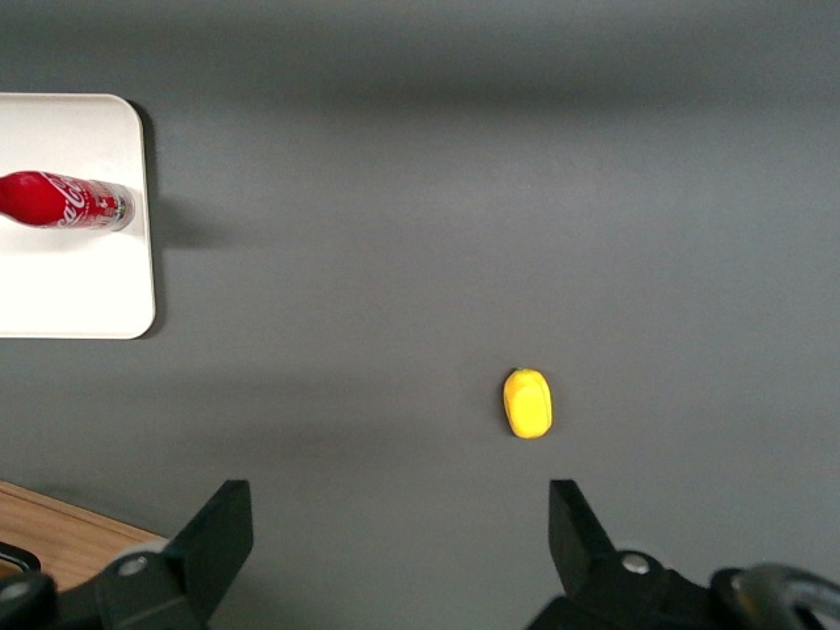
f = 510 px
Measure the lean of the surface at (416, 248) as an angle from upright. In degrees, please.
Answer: 90
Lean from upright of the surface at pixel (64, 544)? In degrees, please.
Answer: 1
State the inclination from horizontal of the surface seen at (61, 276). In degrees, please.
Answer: 1
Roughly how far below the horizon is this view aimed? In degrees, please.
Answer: 81
